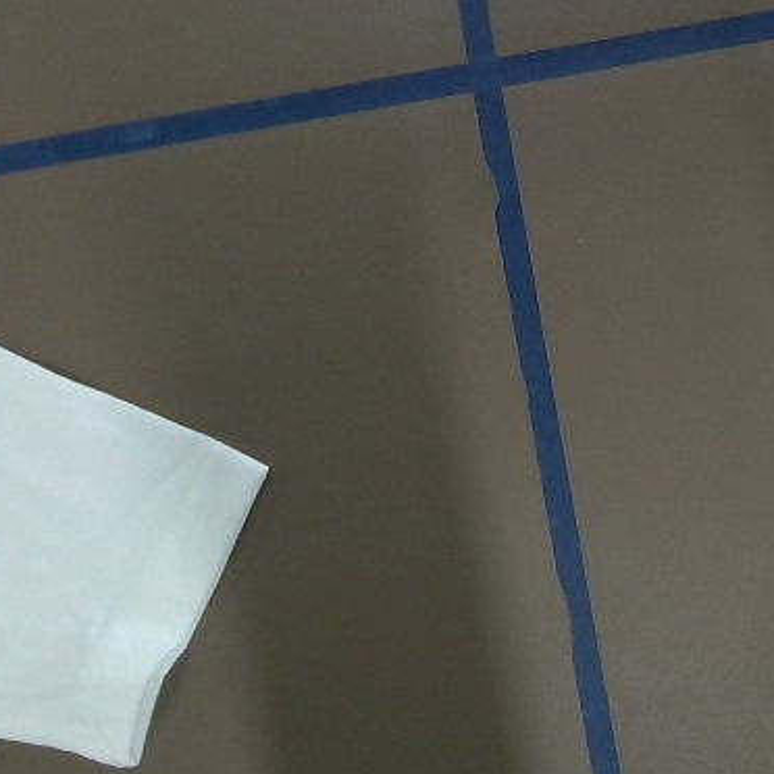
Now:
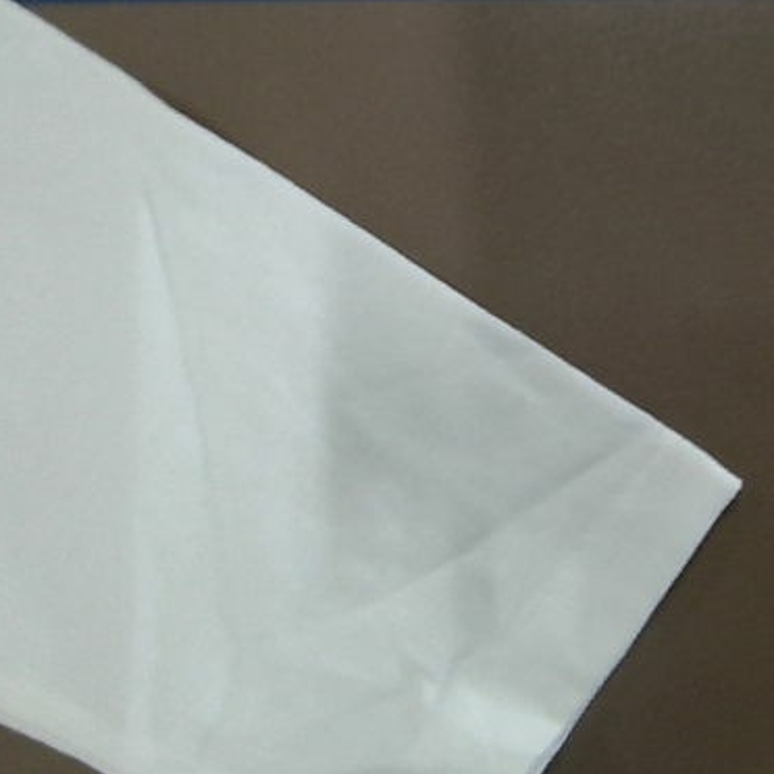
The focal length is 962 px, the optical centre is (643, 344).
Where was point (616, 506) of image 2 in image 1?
[191, 496]
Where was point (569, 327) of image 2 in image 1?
[139, 384]
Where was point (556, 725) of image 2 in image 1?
[175, 638]
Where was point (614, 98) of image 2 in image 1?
[139, 225]
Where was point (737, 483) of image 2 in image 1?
[265, 468]
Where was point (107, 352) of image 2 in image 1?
out of view
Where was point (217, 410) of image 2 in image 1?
out of view
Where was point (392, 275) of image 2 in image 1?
[15, 369]
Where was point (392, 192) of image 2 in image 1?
[4, 314]
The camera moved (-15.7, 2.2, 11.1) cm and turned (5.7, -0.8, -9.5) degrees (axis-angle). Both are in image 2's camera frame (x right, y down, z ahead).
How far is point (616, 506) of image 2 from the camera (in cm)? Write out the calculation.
Match in image 1: (191, 496)
Lens distortion: small
Corrected for the turn = (191, 496) rotated by (-5.7, 0.8, 9.5) degrees = (173, 517)
Shift in x = 173 - 616 = -443 px
Pixels from centre = 173 - 643 = -470 px
Depth = (focal length · move right - pixels from centre · move ahead) / shift = (962 · (-15.7) - (-470) · 11.1) / (-443) = (-15103.4 - (-5217)) / (-443) = -9886.4 / (-443) = 22.3 cm
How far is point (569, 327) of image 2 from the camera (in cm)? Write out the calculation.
Match in image 1: (139, 384)
Lens distortion: small
Corrected for the turn = (139, 384) rotated by (-5.7, 0.8, 9.5) degrees = (146, 397)
Shift in x = 146 - 569 = -423 px
Pixels from centre = 146 - 643 = -497 px
Depth = (focal length · move right - pixels from centre · move ahead) / shift = (962 · (-15.7) - (-497) · 11.1) / (-423) = (-15103.4 - (-5516.7)) / (-423) = -9586.7 / (-423) = 22.7 cm
